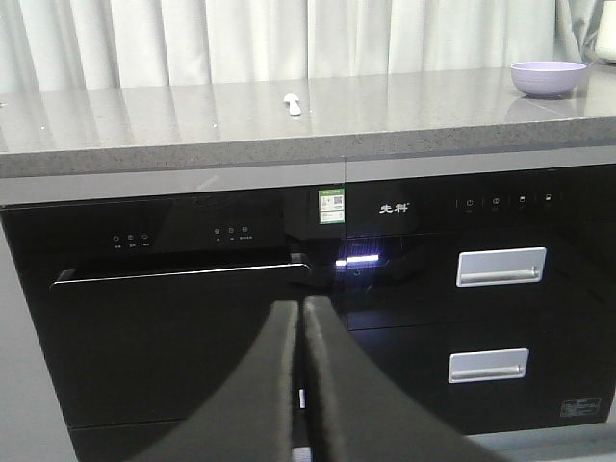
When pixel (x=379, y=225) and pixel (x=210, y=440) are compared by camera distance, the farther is pixel (x=379, y=225).
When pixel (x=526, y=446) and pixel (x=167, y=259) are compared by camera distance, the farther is pixel (x=526, y=446).
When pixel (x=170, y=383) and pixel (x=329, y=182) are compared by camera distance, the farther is pixel (x=170, y=383).
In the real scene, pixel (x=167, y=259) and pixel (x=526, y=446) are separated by 93 cm, point to point.
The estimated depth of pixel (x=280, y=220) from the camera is 84 cm.
